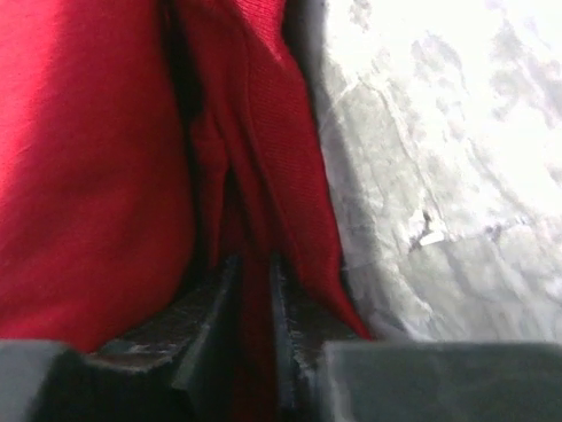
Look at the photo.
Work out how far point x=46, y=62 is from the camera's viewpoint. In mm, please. The camera is 85 millimetres from point x=46, y=62.
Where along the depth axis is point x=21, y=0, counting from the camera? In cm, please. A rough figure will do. Approximately 8 centimetres.
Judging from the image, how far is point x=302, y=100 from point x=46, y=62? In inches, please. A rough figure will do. About 2 inches apart.
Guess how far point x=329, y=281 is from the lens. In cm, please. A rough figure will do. Approximately 11 centimetres.
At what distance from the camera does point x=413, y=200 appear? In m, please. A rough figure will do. About 0.08 metres.
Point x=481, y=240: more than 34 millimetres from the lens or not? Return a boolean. True
